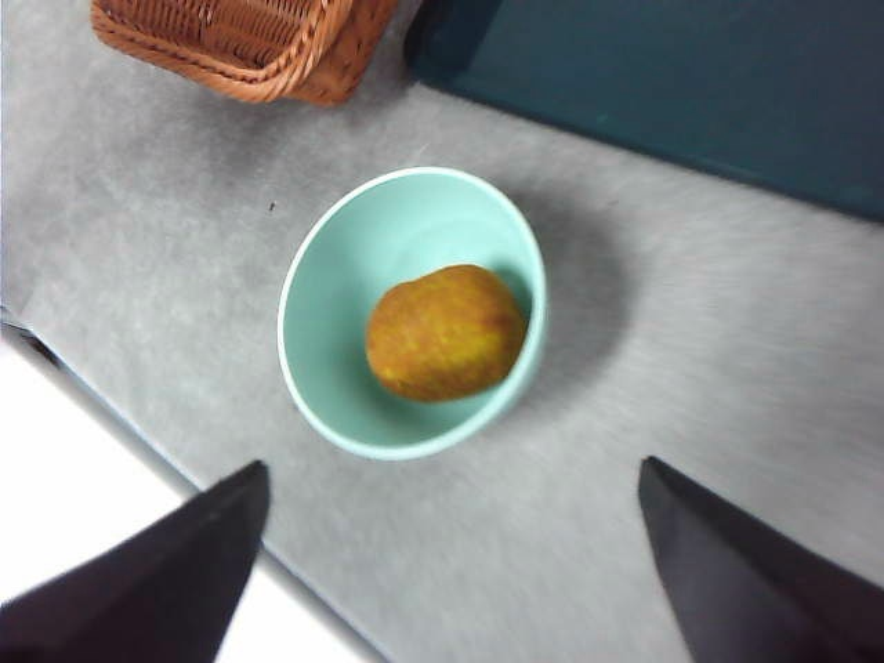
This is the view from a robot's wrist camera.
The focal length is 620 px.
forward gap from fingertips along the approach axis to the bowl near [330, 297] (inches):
7
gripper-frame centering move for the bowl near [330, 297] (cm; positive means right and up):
(-6, -2)
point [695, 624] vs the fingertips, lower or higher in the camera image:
lower
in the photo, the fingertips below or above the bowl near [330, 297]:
below
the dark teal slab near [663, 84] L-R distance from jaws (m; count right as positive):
0.10
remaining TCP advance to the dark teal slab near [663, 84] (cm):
20
